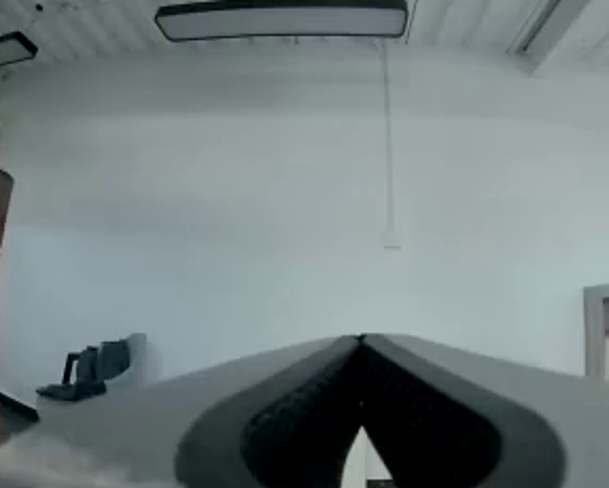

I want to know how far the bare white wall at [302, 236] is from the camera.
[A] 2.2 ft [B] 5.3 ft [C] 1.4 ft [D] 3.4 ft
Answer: B
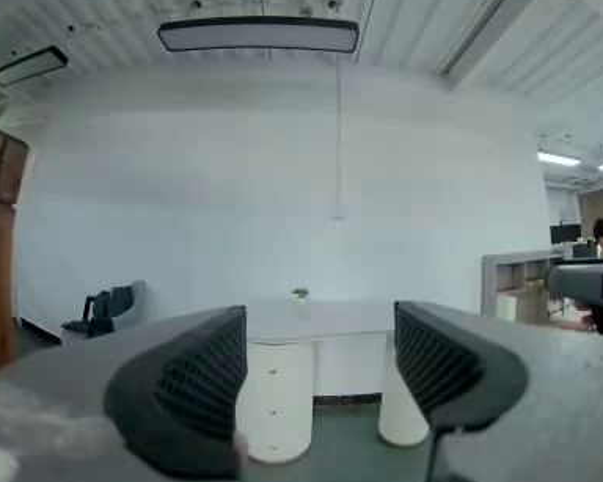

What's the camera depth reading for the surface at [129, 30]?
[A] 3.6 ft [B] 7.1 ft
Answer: A
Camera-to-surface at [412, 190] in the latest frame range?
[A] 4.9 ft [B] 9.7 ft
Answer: A
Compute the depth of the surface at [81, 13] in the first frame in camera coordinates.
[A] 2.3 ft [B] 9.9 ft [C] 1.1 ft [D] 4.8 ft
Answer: D
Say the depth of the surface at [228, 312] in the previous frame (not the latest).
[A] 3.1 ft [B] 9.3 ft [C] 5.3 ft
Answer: C
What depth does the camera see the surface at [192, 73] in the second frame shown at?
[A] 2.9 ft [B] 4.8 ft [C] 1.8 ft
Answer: B
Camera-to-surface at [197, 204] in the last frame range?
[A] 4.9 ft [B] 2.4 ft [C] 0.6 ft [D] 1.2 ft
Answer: A
